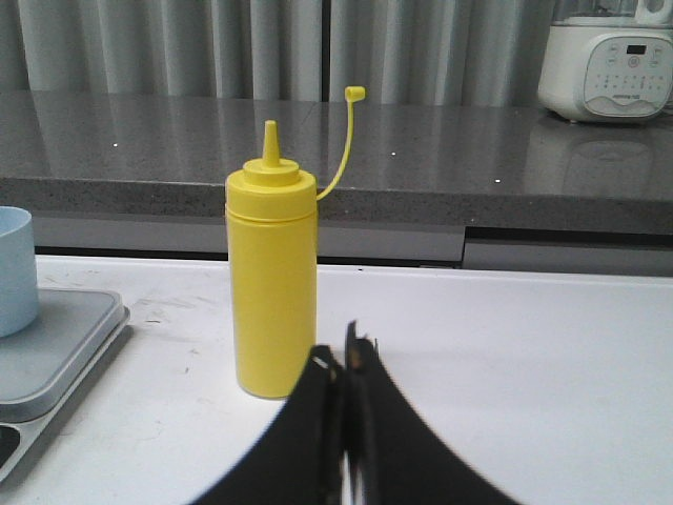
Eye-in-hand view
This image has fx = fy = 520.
### depth from camera for the surface at (21,301)
approx. 39.3 centimeters

### Please tell me the depth of the surface at (329,342) as seen from the camera.
approx. 46.6 centimeters

### Where along the depth axis is the tall yellow plastic squeeze bottle, counting from the camera?
approx. 35.3 centimeters

